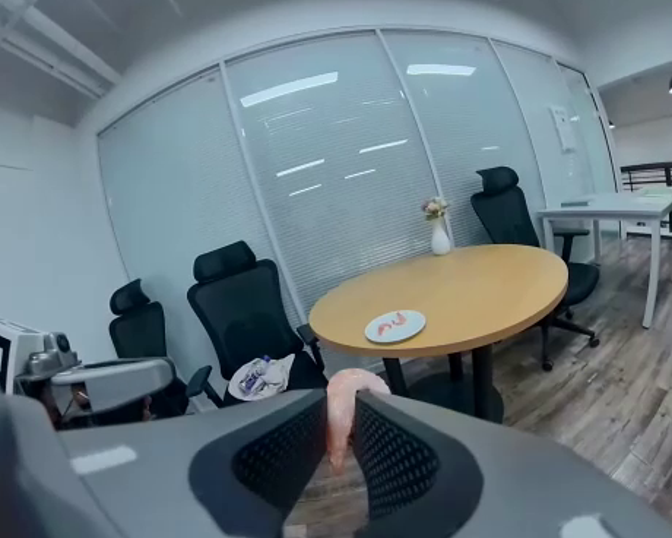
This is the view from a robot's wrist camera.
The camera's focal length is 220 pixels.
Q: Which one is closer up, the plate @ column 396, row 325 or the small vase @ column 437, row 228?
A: The plate
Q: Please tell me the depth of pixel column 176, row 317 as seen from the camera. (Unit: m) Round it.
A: 1.3 meters
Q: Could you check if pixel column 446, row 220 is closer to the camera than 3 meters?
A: Yes
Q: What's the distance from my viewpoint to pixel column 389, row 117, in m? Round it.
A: 1.2 meters
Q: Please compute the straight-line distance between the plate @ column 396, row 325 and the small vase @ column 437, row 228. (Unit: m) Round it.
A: 0.8 meters
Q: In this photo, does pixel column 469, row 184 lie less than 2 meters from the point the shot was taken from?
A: Yes
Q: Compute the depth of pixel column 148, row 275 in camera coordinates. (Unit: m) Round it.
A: 1.2 meters
